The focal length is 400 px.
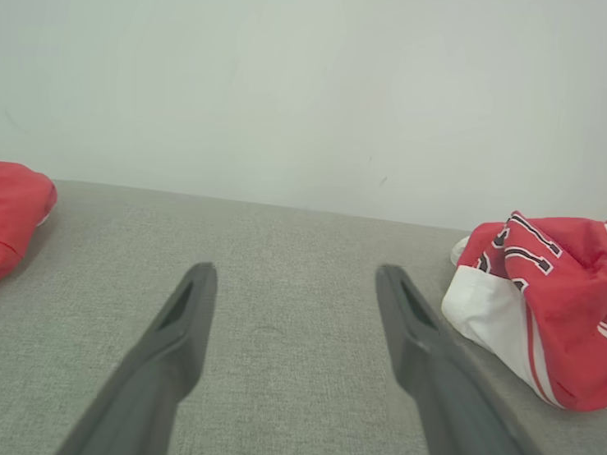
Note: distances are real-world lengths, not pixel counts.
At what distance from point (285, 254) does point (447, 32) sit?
453 mm

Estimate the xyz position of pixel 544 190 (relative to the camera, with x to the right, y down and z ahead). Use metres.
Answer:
(0.434, -0.067, 0.736)

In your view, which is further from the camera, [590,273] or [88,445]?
[590,273]

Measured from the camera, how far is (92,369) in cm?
22.2

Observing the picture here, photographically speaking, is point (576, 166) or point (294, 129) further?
point (576, 166)

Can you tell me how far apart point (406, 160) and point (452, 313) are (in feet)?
1.40

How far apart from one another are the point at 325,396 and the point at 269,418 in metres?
0.04

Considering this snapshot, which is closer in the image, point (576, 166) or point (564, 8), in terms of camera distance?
point (564, 8)

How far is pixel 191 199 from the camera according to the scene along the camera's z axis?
468 millimetres

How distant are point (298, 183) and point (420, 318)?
598mm

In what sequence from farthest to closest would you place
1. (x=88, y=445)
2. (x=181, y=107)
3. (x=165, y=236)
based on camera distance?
(x=181, y=107) > (x=165, y=236) > (x=88, y=445)

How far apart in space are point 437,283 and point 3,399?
340 mm

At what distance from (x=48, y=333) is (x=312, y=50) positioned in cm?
51.6

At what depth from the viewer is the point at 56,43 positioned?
0.55m

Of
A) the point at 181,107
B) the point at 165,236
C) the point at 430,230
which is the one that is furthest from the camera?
the point at 181,107

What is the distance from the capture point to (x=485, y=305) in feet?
0.95

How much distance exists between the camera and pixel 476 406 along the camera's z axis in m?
0.07

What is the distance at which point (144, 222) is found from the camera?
0.39 metres

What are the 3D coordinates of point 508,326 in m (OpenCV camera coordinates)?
(0.143, 0.069, 0.275)

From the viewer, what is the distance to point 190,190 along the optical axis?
65.9 centimetres

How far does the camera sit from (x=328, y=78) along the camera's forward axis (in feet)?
2.02

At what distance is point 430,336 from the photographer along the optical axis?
80mm

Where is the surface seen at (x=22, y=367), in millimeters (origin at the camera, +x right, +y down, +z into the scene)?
(-166, 82, 214)
